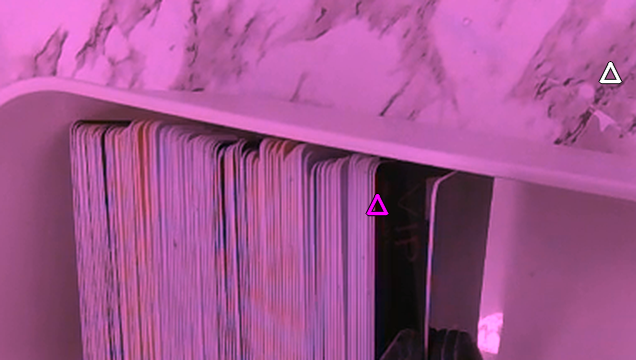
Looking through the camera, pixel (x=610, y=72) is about 194 mm away.
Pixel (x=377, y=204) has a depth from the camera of 168 mm.
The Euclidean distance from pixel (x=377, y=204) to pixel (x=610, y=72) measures 81 mm.
